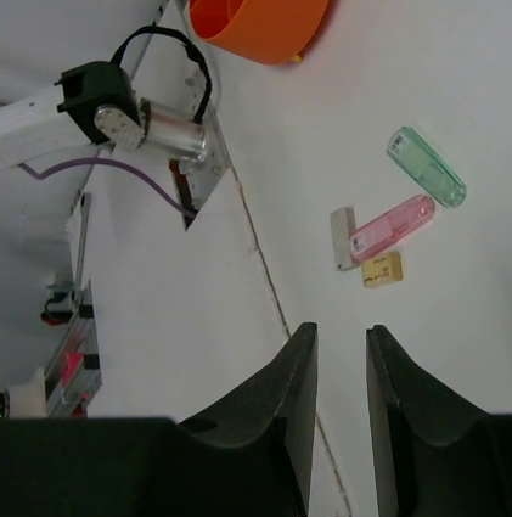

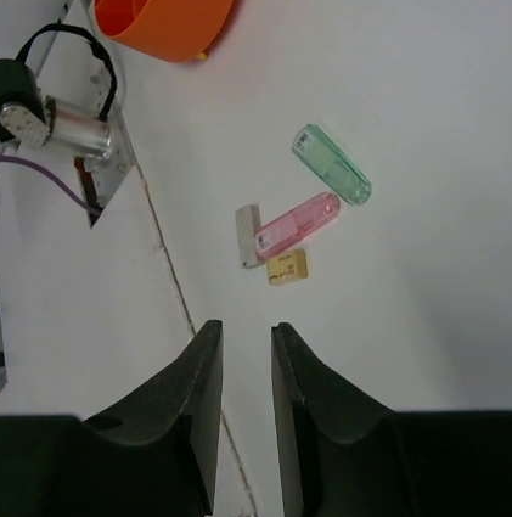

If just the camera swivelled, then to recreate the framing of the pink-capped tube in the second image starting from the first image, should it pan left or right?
Right.
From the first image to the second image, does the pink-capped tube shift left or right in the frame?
Left.
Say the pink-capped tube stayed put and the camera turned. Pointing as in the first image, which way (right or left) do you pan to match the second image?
Right.
